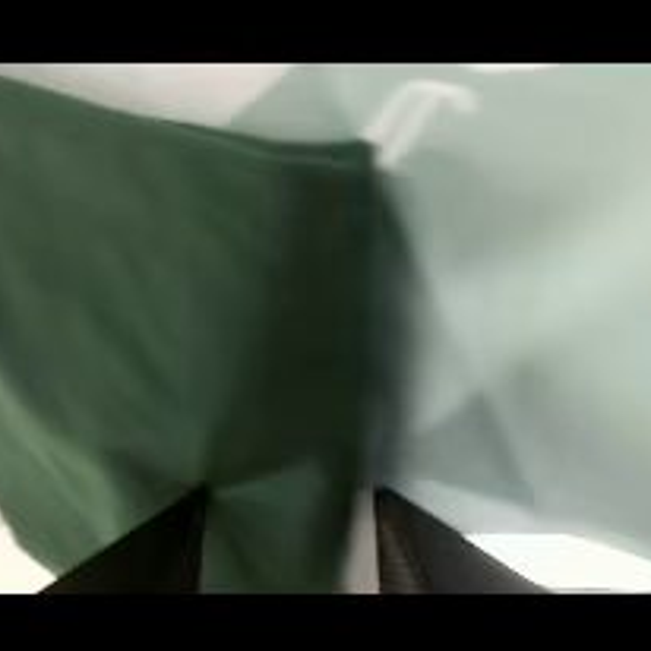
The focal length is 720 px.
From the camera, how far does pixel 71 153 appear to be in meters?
0.177

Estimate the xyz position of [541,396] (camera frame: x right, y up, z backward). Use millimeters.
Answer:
(40, -13, -135)

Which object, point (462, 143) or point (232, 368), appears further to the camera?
point (232, 368)

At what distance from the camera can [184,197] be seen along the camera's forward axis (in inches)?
6.41

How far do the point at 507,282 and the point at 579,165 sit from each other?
0.079 ft

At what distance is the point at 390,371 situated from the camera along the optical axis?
157mm

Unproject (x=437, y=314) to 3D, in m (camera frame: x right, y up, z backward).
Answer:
(0.022, 0.002, -0.142)

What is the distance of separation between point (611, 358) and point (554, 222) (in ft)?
0.081

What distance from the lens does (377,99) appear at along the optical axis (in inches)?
5.13

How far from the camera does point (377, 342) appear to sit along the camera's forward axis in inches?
6.13

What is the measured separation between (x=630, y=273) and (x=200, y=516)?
112 mm

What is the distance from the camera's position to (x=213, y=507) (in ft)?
0.628

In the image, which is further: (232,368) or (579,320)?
(232,368)

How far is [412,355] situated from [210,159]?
60 mm

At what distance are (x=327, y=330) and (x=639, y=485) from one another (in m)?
0.068

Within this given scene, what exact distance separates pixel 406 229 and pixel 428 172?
0.012 meters

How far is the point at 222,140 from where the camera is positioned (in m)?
0.155

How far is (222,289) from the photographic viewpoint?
0.544 ft

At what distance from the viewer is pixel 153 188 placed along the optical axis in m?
0.167

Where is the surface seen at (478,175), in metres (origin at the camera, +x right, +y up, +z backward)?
(0.025, 0.025, -0.124)
